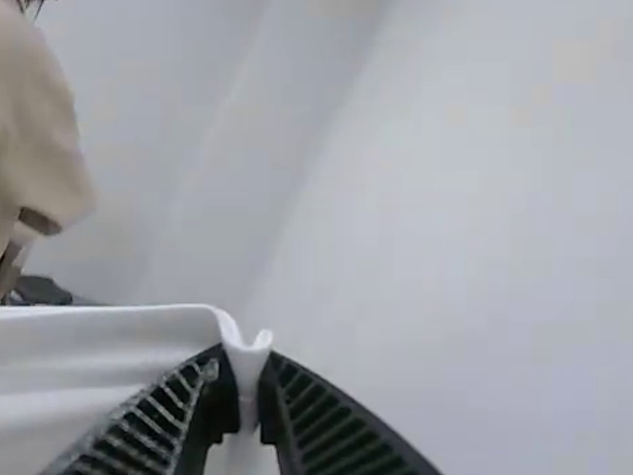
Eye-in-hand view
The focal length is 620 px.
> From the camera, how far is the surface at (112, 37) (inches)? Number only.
46.4
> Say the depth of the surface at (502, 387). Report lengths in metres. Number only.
0.535
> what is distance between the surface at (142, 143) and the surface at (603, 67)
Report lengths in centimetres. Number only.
85.5
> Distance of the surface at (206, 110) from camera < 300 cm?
Yes.
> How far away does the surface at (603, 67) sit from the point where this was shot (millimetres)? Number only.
594
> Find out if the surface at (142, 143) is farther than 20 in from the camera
Yes.
